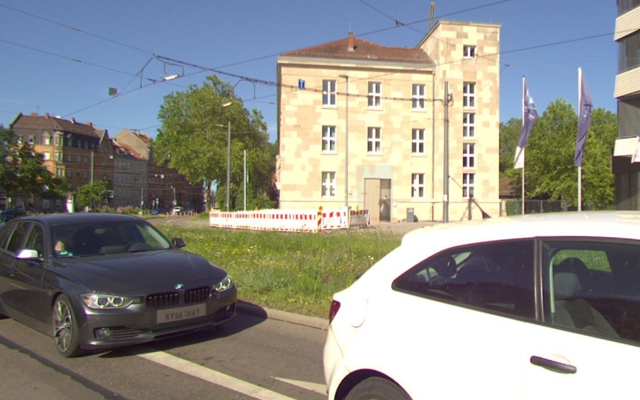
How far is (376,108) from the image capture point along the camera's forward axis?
42.8 m

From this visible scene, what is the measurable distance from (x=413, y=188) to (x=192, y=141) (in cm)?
3346

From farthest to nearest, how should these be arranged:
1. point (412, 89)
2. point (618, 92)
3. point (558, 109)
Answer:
1. point (558, 109)
2. point (412, 89)
3. point (618, 92)

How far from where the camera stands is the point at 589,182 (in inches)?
2391

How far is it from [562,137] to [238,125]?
40896 millimetres

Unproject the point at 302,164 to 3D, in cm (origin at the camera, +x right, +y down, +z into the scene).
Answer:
(-123, -268, 4210)

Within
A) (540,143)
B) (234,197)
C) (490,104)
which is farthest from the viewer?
(540,143)

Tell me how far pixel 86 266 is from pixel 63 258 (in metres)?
1.49

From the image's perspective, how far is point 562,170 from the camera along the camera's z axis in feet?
217

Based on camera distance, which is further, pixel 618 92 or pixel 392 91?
pixel 392 91

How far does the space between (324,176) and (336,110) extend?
510 cm

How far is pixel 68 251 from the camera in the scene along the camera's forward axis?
24.0 feet

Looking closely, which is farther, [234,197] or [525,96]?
[234,197]

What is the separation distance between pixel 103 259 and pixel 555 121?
66.9m

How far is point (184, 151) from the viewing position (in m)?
62.4

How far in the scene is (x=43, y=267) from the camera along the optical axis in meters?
6.19

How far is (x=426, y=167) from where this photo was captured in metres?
42.9

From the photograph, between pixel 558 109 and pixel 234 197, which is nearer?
pixel 234 197

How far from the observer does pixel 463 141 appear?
4163 cm

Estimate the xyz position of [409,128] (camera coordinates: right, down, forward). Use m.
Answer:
(7.22, -5.54, 42.83)

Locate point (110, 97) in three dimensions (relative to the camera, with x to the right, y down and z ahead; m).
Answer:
(-8.03, -3.84, 21.81)

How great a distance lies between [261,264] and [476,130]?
3402 centimetres

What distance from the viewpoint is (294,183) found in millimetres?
42000
